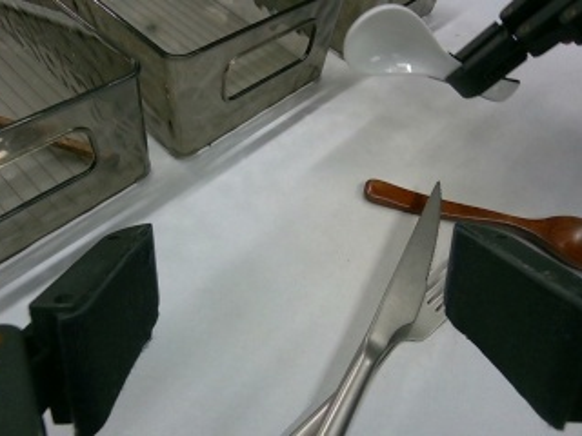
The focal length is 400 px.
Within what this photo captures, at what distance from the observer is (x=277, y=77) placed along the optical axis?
0.884 feet

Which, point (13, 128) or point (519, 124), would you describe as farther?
point (519, 124)

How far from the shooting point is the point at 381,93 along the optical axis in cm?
32.9

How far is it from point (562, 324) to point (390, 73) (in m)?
0.228

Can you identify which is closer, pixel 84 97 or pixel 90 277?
pixel 90 277

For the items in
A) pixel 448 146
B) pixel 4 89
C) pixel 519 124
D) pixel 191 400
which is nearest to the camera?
pixel 191 400

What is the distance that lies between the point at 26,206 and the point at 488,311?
19.4cm

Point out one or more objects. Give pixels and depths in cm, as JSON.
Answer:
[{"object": "white spoon", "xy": [393, 44], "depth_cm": 25.3}]

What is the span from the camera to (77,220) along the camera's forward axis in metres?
0.216

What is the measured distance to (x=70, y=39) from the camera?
0.225 meters

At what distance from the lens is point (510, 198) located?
0.947 ft

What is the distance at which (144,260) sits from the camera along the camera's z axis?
0.287ft

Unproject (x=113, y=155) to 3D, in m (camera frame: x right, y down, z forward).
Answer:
(-0.094, -0.033, 0.204)

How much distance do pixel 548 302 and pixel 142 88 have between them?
221mm

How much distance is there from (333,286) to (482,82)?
0.526 ft

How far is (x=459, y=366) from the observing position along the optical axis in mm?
212

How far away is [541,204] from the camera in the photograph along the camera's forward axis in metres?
0.291

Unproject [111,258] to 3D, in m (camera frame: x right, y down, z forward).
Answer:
(-0.036, 0.008, 0.077)
